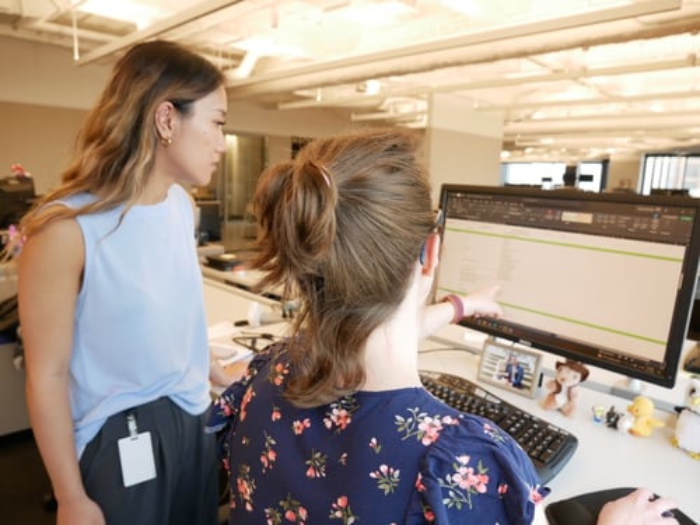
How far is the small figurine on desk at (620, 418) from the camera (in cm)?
111.8
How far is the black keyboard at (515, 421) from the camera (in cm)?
103.0
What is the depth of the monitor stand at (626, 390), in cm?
131.2
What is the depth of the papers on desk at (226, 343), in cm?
166.6
